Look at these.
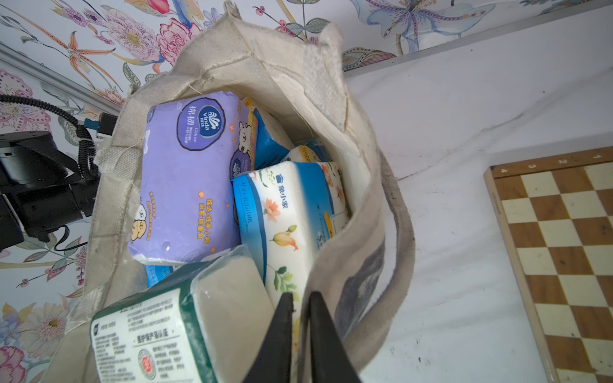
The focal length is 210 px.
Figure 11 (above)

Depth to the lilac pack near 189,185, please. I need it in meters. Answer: 0.167
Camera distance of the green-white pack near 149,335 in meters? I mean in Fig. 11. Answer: 0.121
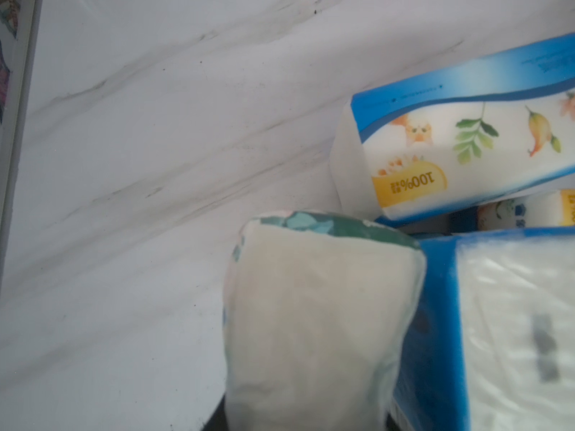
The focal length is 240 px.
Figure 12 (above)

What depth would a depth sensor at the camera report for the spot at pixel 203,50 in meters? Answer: 0.223
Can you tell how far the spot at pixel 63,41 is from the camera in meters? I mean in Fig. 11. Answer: 0.514
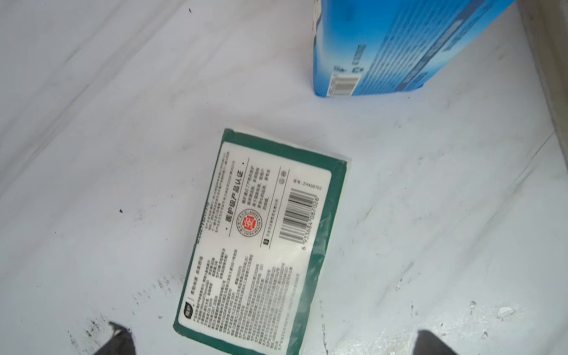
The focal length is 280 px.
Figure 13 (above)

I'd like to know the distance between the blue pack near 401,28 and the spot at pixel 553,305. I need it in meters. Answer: 0.236
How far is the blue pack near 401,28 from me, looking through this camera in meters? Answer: 0.142
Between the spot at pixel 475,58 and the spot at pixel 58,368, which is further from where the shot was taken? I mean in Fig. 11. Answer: spot at pixel 475,58
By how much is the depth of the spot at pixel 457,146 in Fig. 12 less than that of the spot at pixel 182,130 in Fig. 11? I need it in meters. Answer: 0.068
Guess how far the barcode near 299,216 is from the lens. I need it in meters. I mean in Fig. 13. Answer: 0.187
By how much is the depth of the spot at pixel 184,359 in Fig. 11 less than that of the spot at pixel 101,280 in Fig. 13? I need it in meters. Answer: 0.142
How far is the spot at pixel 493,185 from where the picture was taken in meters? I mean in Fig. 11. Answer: 0.268
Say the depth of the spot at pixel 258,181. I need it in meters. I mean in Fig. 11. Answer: 0.151
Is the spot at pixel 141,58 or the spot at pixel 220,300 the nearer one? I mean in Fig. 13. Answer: spot at pixel 220,300
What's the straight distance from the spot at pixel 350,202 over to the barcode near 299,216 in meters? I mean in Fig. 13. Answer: 0.069
